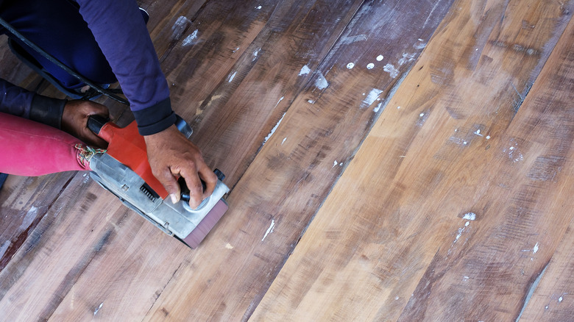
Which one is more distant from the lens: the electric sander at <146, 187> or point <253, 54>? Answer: Point <253, 54> is deeper.
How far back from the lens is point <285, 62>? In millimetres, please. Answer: About 1128 mm from the camera.
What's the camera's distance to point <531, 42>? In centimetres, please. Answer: Depth: 107.9 cm.
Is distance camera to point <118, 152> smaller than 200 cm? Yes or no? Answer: Yes
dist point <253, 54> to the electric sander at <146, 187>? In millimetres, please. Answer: The distance is about 436 mm.
